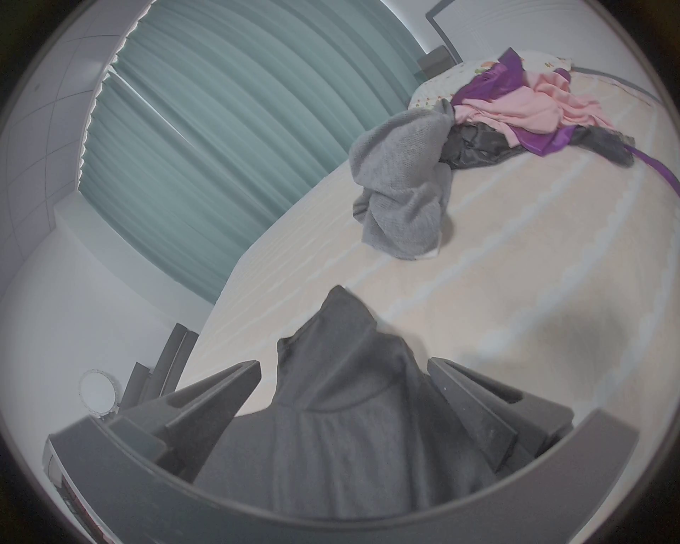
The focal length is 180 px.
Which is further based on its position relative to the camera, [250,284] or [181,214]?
[181,214]

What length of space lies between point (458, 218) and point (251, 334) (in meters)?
0.426

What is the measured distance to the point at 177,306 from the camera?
178.9 centimetres

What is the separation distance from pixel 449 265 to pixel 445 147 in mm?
210

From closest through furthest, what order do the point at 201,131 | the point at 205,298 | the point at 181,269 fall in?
the point at 201,131
the point at 181,269
the point at 205,298

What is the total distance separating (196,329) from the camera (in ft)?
6.184

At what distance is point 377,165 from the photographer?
205 millimetres

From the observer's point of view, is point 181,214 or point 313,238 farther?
point 181,214

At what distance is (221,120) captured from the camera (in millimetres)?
935

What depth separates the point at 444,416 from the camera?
0.087 meters

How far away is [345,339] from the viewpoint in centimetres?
17.5

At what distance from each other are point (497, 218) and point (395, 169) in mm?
123

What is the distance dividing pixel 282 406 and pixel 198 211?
1866mm

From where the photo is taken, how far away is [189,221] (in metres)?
1.432

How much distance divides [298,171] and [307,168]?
0.074 metres

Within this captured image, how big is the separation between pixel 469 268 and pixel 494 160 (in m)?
0.194

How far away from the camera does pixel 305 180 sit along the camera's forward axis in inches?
51.02

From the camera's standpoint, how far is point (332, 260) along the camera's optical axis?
322 mm

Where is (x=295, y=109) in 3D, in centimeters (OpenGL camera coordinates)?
(-29.4, 109.3, -96.6)

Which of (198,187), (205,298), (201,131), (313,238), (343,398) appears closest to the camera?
(343,398)

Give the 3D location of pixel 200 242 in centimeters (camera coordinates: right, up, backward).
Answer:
(-142.5, 30.4, -159.8)

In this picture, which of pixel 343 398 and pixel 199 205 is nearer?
pixel 343 398

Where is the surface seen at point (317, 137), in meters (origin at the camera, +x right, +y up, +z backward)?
(-0.156, 0.943, -1.099)
